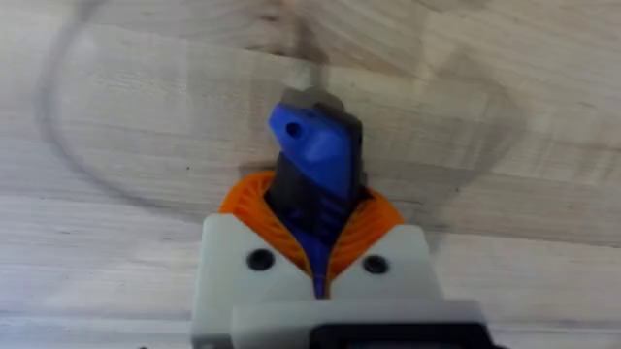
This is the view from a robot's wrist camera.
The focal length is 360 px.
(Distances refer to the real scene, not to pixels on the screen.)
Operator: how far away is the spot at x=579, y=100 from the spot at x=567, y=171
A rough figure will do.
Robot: Approx. 5 centimeters.
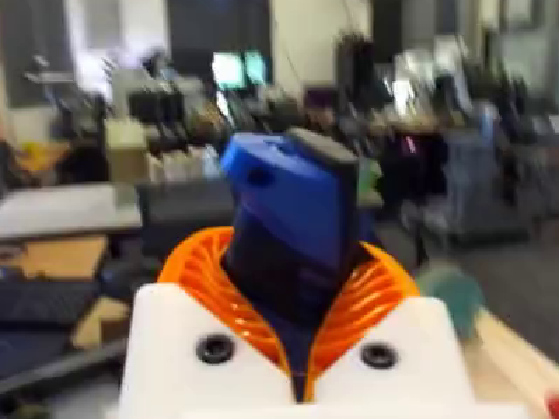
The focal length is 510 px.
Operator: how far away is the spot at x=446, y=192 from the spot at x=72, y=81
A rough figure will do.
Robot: Approx. 397 centimeters.
